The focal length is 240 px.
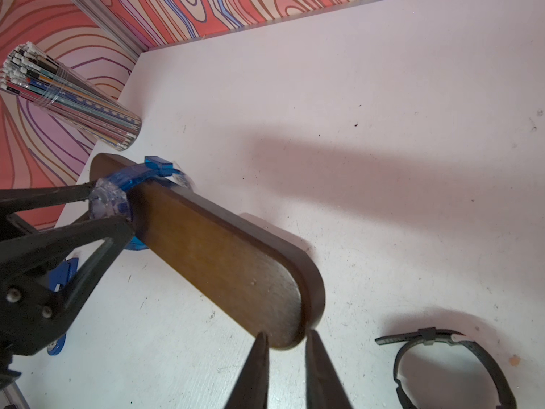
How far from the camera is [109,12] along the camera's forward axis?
635 millimetres

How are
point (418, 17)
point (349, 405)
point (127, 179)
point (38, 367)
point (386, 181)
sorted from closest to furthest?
1. point (349, 405)
2. point (127, 179)
3. point (386, 181)
4. point (418, 17)
5. point (38, 367)

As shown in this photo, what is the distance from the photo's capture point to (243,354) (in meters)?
0.28

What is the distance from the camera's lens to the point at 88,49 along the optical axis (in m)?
0.63

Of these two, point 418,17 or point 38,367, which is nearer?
point 418,17

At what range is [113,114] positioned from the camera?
50.8 cm

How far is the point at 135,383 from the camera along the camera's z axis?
1.104ft

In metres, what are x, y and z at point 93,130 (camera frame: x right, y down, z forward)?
(-0.349, -0.135, 0.503)

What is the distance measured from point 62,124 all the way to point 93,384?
547 mm

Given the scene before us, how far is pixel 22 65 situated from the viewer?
40.4 centimetres

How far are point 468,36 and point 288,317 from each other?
35.4cm

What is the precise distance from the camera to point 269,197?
330 millimetres

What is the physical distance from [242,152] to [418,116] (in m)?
0.24

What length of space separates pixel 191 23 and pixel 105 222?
0.57m

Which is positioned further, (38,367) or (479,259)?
(38,367)

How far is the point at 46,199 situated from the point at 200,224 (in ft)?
0.39

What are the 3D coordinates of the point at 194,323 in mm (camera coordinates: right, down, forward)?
(-99, 143, 321)

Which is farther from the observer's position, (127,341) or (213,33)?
(213,33)

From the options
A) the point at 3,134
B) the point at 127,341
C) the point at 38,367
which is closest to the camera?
the point at 127,341

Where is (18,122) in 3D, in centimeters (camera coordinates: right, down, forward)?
(-54.4, -16.4, 56.3)

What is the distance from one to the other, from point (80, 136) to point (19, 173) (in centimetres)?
14.2

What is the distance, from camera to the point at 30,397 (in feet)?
1.42

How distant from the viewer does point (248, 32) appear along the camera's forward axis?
1.584ft
